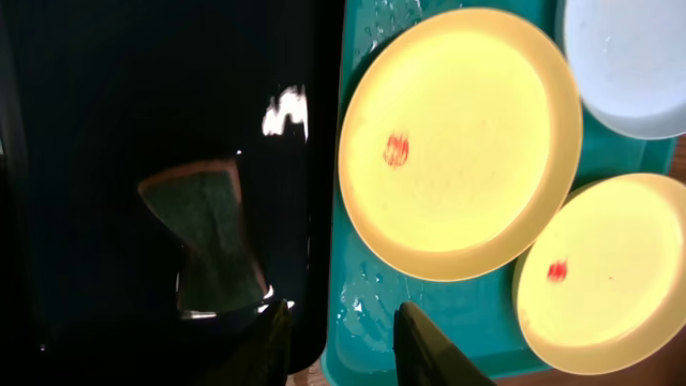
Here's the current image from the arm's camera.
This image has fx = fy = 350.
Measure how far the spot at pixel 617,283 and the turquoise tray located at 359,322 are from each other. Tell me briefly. The distance is about 254 mm.
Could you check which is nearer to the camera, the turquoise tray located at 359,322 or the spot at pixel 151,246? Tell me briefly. The spot at pixel 151,246, by the look of it.
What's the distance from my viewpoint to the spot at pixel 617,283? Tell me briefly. Depth: 328 mm.
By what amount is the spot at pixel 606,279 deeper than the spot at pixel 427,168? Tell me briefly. 71 mm.
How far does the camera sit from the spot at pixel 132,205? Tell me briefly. It's roughly 211 mm from the lens.
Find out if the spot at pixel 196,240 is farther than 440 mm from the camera no
